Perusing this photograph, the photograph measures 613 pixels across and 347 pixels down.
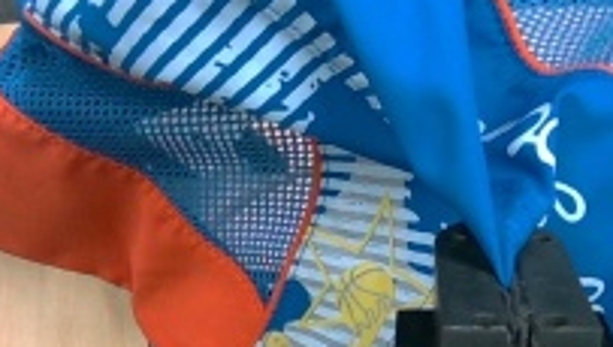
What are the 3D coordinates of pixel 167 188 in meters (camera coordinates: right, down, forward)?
(-0.033, 0.004, 0.173)

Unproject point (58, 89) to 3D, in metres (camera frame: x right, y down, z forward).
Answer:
(-0.057, -0.019, 0.170)

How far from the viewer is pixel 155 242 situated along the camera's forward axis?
0.580 ft

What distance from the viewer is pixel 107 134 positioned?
0.171m

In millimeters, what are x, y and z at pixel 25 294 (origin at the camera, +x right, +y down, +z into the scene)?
(-170, 76, 442)

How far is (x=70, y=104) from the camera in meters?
0.171

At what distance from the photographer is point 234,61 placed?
0.143m

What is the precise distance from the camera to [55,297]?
0.442 metres

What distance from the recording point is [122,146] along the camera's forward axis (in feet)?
0.562

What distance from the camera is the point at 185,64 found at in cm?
15.3

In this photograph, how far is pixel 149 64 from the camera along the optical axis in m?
0.155

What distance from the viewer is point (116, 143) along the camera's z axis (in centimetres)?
17.1
